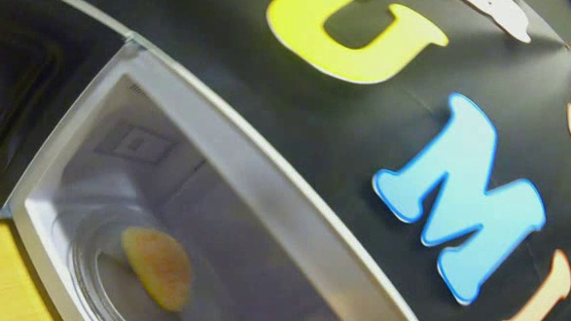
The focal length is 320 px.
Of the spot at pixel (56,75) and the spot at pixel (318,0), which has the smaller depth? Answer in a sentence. The spot at pixel (56,75) is closest.
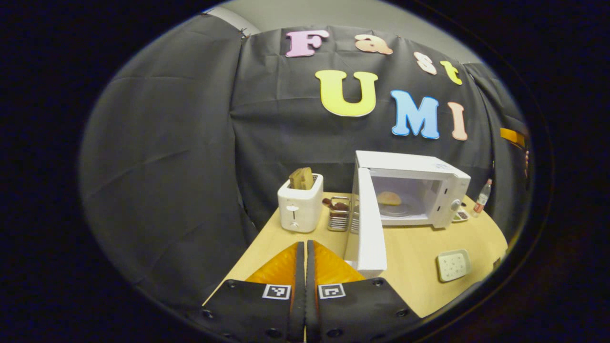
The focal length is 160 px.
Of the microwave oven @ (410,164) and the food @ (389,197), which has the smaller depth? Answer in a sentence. The microwave oven is closest.
